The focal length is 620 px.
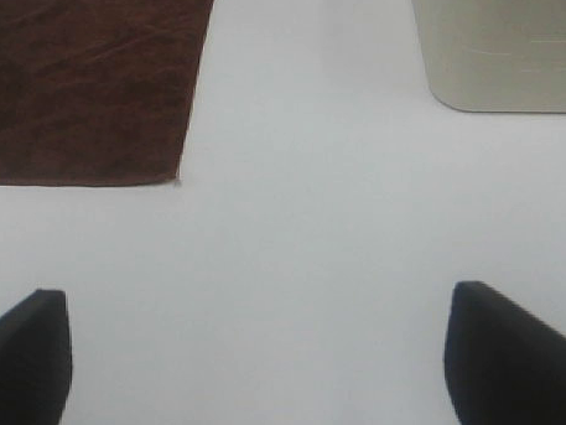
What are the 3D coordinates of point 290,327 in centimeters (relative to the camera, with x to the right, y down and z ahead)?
(0.4, 7.2, 39.7)

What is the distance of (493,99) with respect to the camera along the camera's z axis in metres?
0.51

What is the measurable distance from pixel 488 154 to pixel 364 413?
0.760 ft

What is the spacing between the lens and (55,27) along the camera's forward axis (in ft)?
1.89

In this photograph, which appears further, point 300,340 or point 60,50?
point 60,50

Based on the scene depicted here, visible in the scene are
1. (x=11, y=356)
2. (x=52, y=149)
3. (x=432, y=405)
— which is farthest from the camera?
(x=52, y=149)

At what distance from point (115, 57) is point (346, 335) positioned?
329mm

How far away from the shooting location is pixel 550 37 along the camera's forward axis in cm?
45.6

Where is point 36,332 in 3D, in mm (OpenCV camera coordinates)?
(-40, 20, 102)

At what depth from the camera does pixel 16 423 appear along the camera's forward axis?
9.6cm

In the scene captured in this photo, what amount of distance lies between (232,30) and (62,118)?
0.600 ft

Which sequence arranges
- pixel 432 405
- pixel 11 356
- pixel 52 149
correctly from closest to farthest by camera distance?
1. pixel 11 356
2. pixel 432 405
3. pixel 52 149

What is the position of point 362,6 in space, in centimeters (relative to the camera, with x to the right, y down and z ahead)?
(7.8, -20.4, 60.7)

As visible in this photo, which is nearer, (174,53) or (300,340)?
(300,340)

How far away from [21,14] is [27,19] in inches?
0.51

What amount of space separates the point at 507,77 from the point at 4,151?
39.8cm

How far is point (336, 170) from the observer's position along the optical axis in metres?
0.48

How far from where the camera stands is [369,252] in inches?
17.00

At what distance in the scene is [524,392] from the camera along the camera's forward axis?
0.311 ft

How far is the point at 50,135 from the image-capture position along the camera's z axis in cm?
49.2

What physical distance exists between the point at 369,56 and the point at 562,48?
0.16 meters

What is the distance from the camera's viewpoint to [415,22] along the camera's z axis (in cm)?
59.2
